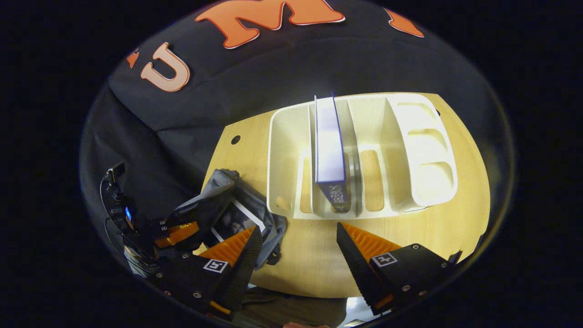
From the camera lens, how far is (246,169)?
506 millimetres

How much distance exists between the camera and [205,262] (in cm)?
6.4

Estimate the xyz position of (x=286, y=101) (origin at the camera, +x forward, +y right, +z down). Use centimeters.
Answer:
(54.3, -2.4, -30.6)

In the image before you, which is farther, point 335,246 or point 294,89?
point 294,89

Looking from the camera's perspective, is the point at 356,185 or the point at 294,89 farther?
the point at 294,89

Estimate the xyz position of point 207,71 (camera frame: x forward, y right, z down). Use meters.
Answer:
(0.335, -0.297, -0.380)

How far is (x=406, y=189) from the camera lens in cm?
18.2

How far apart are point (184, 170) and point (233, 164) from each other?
0.554m

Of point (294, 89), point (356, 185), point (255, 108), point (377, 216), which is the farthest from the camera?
point (255, 108)

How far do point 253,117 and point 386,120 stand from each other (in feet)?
1.878

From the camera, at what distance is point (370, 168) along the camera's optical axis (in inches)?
12.97

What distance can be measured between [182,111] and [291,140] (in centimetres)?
59.7

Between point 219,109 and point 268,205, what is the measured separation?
1.811 feet

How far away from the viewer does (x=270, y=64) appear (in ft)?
1.146

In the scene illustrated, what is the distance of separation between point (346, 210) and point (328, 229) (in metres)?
0.069

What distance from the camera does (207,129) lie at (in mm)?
680

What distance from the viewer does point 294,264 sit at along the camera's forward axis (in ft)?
0.950

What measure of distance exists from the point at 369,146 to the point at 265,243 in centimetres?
38.8

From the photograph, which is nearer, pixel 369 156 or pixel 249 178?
pixel 369 156

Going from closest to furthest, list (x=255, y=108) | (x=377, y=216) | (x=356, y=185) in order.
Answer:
(x=377, y=216)
(x=356, y=185)
(x=255, y=108)

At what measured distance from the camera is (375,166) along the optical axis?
0.328m

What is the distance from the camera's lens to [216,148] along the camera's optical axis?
2.149 ft

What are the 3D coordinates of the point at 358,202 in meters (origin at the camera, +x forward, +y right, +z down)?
(0.305, 0.151, 0.088)
